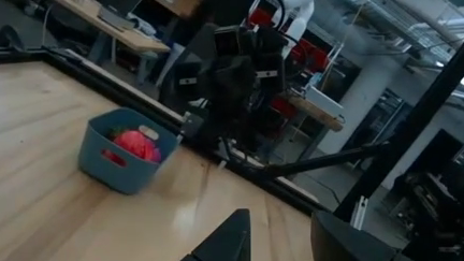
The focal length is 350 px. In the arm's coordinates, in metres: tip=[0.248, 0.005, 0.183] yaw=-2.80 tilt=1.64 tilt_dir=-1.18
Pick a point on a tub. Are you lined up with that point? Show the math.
Tub: at (127, 148)
Where the gripper would land, going straight down: below the image
Error right in the image ≈ -0.116 m
Error up in the image ≈ 0.337 m
Image right, in the arm's axes = (cos(yaw), sin(yaw)) = (cos(-2.80), sin(-2.80)) = (-0.942, -0.335)
Image up, in the arm's axes = (-sin(yaw), cos(yaw)) = (0.335, -0.942)
Move = error right × image right + error up × image up = -0.116 × (-0.942, -0.335) + 0.337 × (0.335, -0.942) = (0.222, -0.279) m
New position = tip + move = (0.248, 0.005) + (0.222, -0.279) = (0.470, -0.274) m
Length of the move = √(0.222² + (-0.279)²) = 0.357 m
Lined up (within 0.02 m)? 0.357 ≥ 0.02, so no
